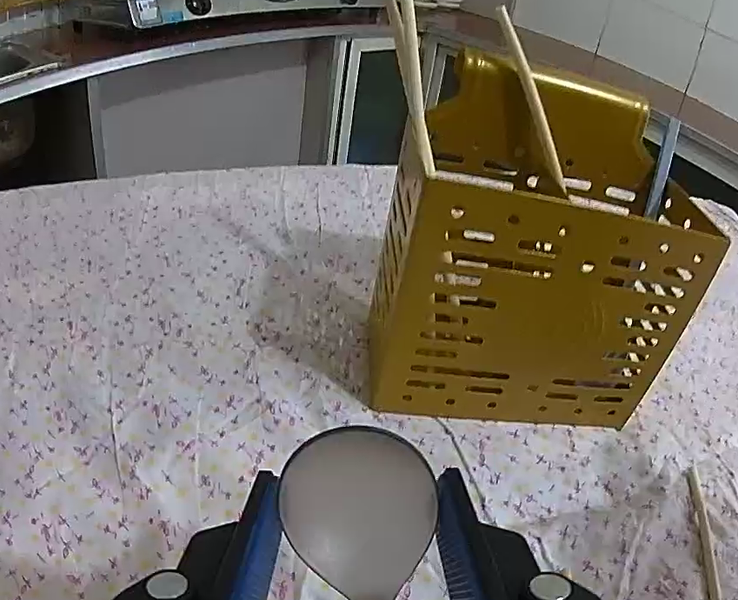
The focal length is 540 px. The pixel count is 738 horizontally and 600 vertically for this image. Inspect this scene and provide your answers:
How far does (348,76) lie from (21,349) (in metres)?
1.152

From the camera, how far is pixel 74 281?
0.314m

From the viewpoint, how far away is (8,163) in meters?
0.797

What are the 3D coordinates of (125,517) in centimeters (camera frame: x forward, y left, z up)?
(20.0, 10.5, -9.1)

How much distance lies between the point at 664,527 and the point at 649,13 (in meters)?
1.739

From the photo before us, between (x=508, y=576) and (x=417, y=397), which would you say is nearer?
(x=508, y=576)

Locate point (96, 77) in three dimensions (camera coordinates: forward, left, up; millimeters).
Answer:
(784, 461, 394)

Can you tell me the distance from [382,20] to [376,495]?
137.2cm

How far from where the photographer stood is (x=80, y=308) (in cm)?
29.4

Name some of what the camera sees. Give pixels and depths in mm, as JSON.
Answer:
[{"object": "yellow slotted utensil basket", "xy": [540, 296], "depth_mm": 231}, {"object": "metal spoon", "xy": [356, 506], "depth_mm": 114}]

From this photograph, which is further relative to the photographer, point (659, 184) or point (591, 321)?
point (659, 184)

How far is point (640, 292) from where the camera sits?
22.9cm

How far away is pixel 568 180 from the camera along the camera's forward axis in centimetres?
27.7

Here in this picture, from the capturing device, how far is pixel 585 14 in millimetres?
1540

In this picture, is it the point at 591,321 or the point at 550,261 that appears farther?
the point at 591,321

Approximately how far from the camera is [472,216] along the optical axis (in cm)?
20.6

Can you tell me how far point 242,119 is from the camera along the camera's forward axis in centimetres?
115.8

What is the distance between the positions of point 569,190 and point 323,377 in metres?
0.170
